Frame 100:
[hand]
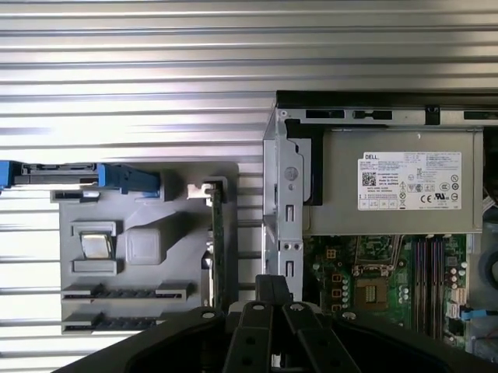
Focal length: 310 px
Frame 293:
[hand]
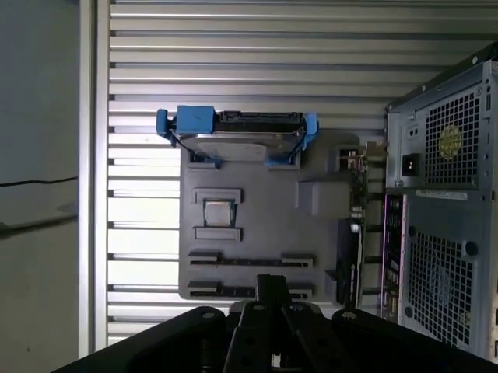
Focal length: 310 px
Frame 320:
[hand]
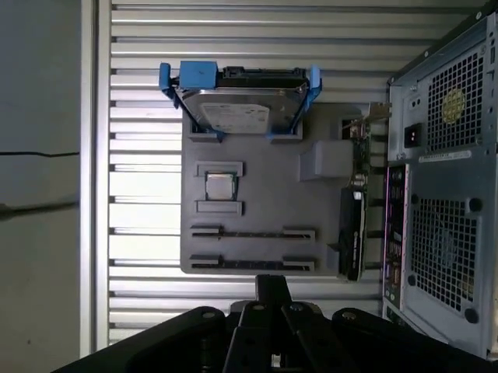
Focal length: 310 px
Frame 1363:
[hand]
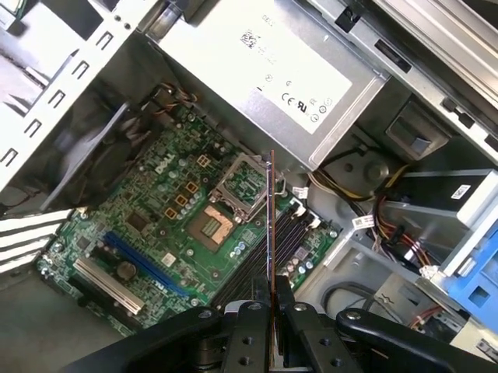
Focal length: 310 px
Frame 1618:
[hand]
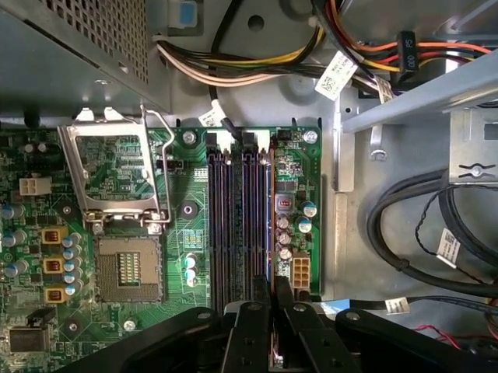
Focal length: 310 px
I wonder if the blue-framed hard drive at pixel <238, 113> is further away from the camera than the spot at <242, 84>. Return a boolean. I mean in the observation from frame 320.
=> true
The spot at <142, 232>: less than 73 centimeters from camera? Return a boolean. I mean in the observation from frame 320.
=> true
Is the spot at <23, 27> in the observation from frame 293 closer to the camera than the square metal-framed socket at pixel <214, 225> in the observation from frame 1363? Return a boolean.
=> false
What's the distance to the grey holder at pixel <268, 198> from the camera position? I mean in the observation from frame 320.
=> 37.0 centimeters
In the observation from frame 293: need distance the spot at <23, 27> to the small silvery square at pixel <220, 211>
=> 131.9 centimeters
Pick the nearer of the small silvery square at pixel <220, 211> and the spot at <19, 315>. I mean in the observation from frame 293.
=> the small silvery square at pixel <220, 211>
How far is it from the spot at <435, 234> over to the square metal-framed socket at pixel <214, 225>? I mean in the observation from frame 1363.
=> 21.4 centimeters
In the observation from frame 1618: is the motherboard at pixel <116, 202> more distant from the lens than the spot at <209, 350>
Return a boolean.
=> true
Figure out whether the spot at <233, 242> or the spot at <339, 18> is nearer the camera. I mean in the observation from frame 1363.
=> the spot at <339, 18>
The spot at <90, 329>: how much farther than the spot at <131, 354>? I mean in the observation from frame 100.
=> 26.9 centimeters
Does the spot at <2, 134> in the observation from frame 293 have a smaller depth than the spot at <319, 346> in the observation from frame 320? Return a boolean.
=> false
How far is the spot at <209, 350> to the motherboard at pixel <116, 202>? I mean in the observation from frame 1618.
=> 11.2 centimeters
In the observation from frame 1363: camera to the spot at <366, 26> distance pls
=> 18.7 centimeters
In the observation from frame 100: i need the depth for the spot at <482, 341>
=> 38.5 centimeters
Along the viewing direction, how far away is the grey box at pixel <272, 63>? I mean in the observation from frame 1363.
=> 19.6 centimeters
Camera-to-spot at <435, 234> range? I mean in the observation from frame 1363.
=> 26.6 centimeters
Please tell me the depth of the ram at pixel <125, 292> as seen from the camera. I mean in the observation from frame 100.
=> 36.3 centimeters
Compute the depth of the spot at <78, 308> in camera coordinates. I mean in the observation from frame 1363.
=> 33.5 centimeters
